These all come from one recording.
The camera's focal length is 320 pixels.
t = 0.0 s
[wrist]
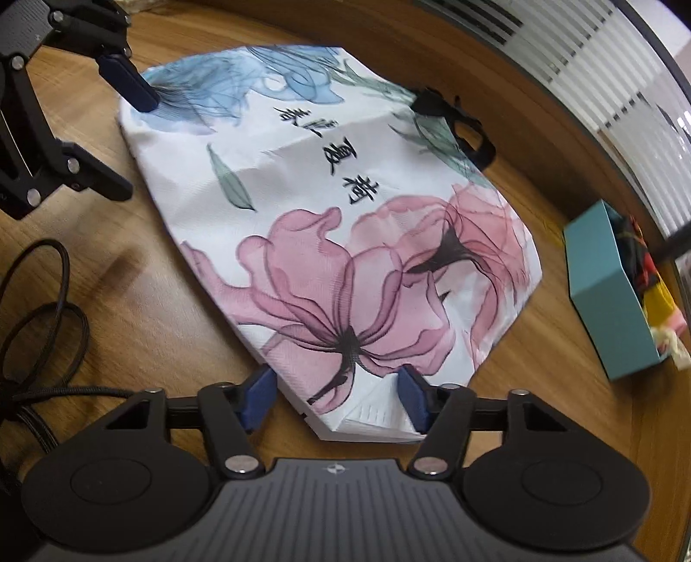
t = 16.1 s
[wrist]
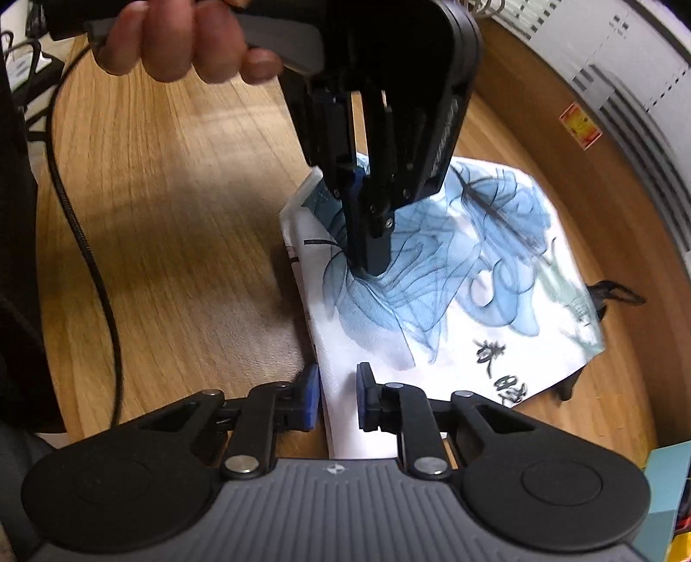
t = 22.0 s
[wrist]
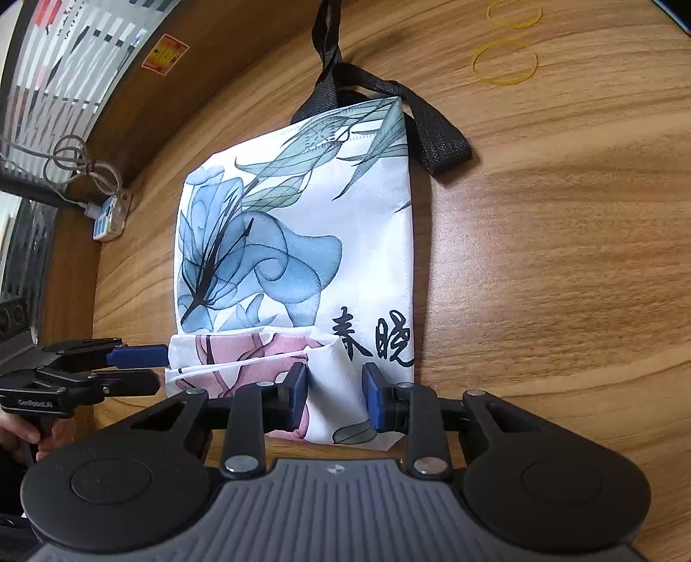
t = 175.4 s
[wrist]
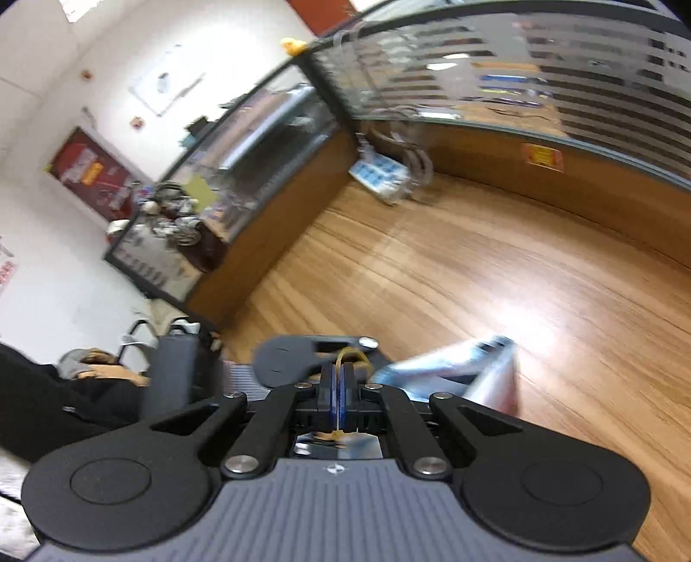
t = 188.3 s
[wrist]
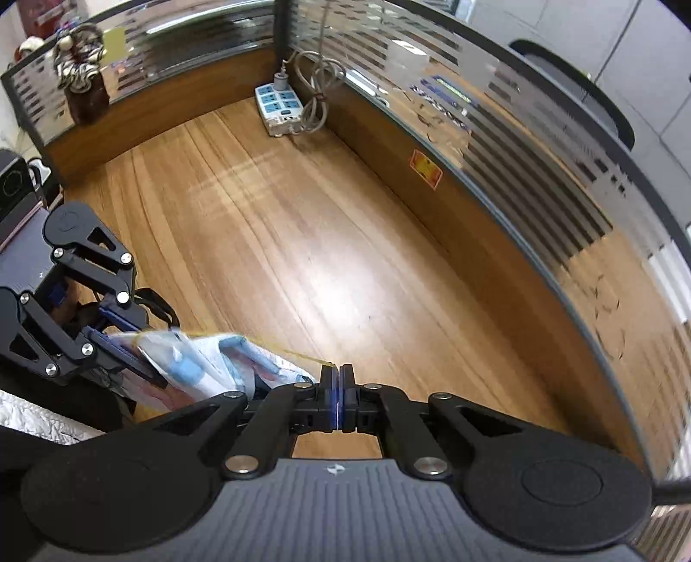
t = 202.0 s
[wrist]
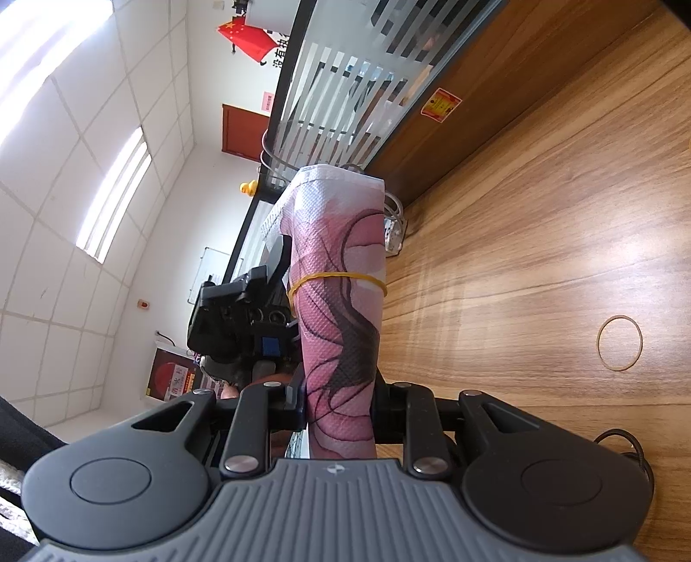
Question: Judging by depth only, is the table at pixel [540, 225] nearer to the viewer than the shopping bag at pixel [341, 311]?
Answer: No

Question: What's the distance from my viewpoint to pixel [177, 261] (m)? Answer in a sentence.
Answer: I'd say 3.565 m.

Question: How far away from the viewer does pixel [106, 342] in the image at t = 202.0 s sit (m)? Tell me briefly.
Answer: 2.979 m, roughly.

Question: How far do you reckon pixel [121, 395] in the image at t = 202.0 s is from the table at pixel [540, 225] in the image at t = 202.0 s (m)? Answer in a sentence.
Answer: That's roughly 4.245 m.

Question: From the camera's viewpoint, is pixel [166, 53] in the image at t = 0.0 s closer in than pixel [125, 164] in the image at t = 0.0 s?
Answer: No

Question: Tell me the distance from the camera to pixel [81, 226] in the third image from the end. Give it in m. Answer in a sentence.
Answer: It's 2.469 m away.

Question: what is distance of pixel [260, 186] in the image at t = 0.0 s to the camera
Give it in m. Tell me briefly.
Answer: Close to 0.183 m.

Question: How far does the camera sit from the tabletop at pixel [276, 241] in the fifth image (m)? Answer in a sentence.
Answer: I'd estimate 0.516 m.

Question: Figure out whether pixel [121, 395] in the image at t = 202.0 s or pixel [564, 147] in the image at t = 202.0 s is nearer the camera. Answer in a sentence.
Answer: The closer one is pixel [564, 147] in the image at t = 202.0 s.

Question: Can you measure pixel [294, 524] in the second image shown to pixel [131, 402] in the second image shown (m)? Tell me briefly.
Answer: approx 0.140 m

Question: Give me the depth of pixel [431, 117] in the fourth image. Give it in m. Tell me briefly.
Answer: 0.503 m, roughly.

